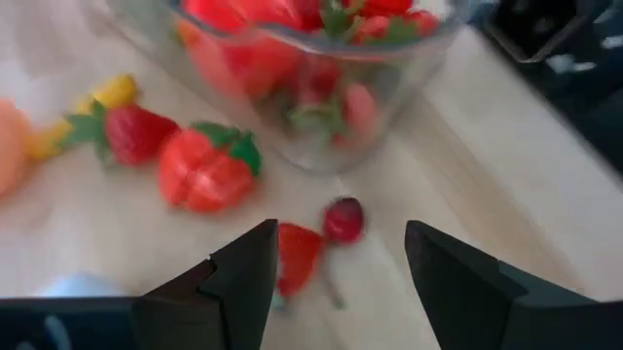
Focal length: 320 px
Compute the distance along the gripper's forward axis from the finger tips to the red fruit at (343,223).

3.4 cm

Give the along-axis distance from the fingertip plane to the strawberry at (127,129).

5.2 cm

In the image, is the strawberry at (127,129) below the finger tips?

no

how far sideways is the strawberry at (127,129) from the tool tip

10.0 cm to the left

